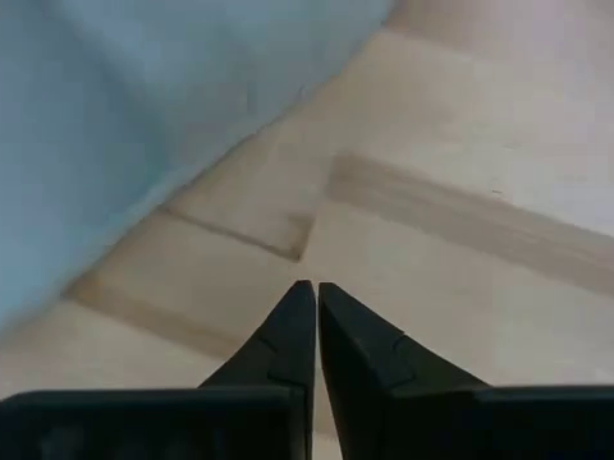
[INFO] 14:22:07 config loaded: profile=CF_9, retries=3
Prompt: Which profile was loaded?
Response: Profile CF_9

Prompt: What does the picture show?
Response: A blurry close view of a light wood-look surface with a pale blue object at the upper left and a dark gripper at the bottom.

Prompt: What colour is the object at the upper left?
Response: It is pale blue.

Prompt: Judging from the image, how far is the spot at column 289, row 162 from the spot near column 69, row 152?
Response: 8.3cm

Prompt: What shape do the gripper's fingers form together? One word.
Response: Triangle

Prompt: Estimate the camera's range to the spot at column 461, row 116.
Response: 14.9cm

